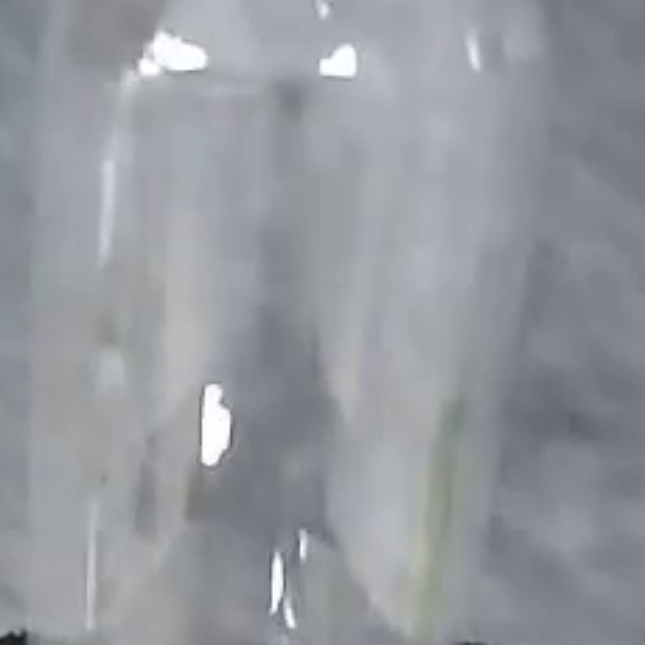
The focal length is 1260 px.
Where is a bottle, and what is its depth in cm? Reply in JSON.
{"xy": [295, 49], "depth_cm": 10.7}
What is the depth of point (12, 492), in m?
0.131
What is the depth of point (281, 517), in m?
0.121
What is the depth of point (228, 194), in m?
0.110
